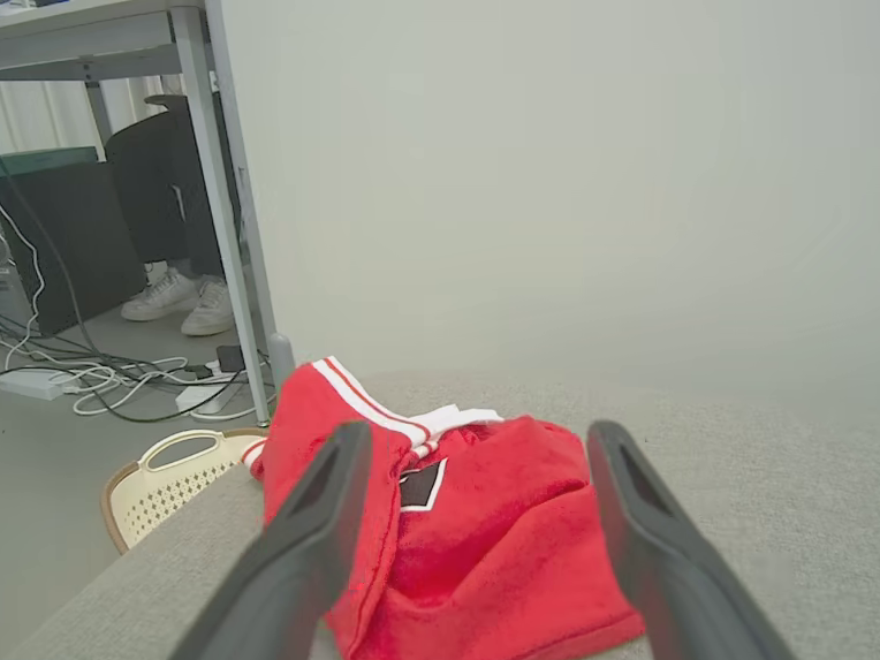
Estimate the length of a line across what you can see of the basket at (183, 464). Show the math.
Real size: about 19.7 cm
Edges: (106, 523), (228, 431)
Apparent size = sqrt((228 - 106)^2 + (523 - 431)^2) = 153 px
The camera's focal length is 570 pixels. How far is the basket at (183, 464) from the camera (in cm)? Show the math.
Distance = focal length * real size / apparent size = 570 * 19.7 / 153 = 73.4 cm
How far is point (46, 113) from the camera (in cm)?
231.6
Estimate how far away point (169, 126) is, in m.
1.564
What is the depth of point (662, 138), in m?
0.639
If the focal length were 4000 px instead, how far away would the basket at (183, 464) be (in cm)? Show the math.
Distance = focal length * real size / apparent size = 4000 * 19.7 / 153 = 515.0 cm
